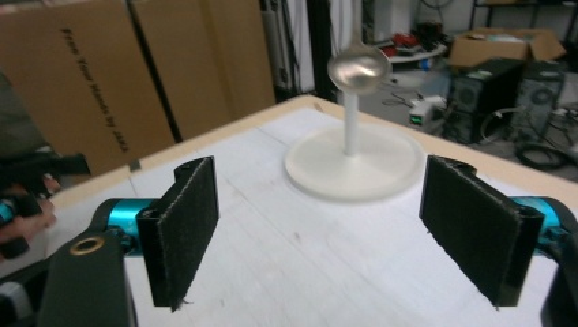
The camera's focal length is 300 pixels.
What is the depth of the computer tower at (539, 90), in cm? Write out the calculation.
Real size ≈ 40.0 cm
Edges: (523, 141), (549, 62)
Size in the image = sqrt((549 - 523)^2 + (141 - 62)^2) = 83 px
Depth = focal length * real size / size in the image = 300 * 40.0 / 83 = 144.6 cm
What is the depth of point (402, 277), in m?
0.280
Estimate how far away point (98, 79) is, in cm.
160.7
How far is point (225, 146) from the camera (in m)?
0.561
